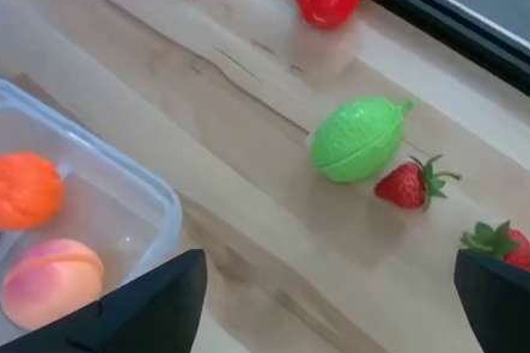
If the small strawberry at pixel (407, 188) slides right in the image, does the sideways gap between it and the orange at pixel (18, 183) get smaller? no
Moving sideways, through which edge could the orange at pixel (18, 183) leave the frame after the shorter trip: left or right? left
Suppose two grippers wait at opposite side edges of the image. Which one, left or right, has the shorter reach to the small strawberry at pixel (407, 188)? right
